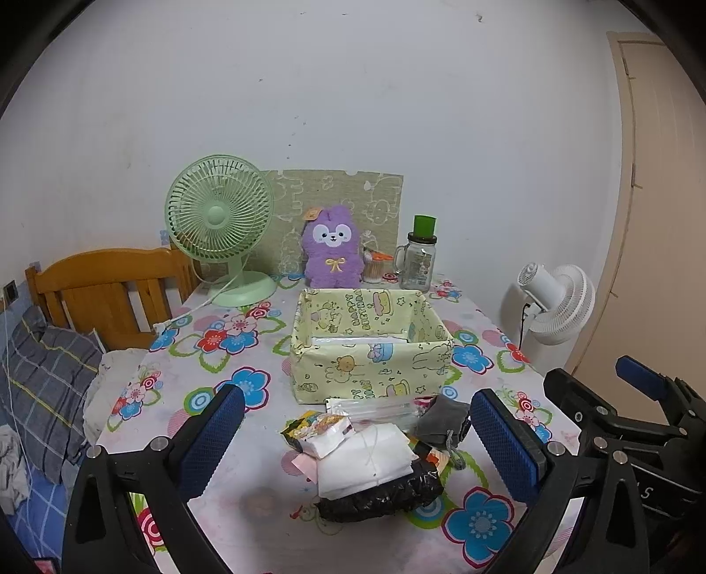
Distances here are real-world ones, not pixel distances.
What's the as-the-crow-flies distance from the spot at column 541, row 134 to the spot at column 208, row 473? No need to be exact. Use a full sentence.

The straight-line distance between the spot at column 541, row 134 and the spot at column 208, row 473 is 1094 mm.

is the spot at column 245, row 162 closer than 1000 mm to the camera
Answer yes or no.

Yes.

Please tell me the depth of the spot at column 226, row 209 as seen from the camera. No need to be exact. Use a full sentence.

The camera is separated from the spot at column 226, row 209 by 425 mm.

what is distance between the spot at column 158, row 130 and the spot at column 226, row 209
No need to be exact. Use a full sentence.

Measured in 3D, the distance from the spot at column 158, row 130 to the spot at column 226, row 209 is 436 mm.

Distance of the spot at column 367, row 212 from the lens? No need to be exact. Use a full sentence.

The camera is separated from the spot at column 367, row 212 by 693 mm.

